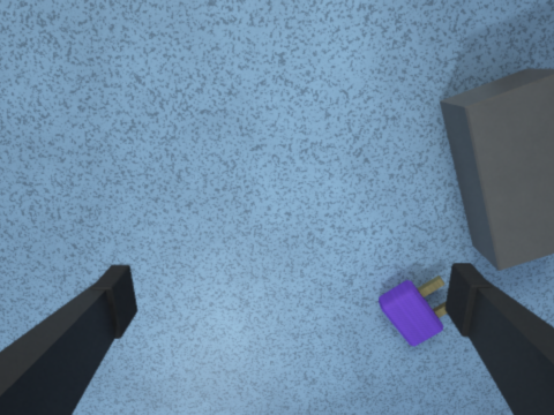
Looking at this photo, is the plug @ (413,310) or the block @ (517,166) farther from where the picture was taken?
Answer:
The plug.
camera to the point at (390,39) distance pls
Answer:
Approx. 214 mm.
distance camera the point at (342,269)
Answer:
Approx. 267 mm.
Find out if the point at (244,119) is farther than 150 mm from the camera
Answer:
Yes.
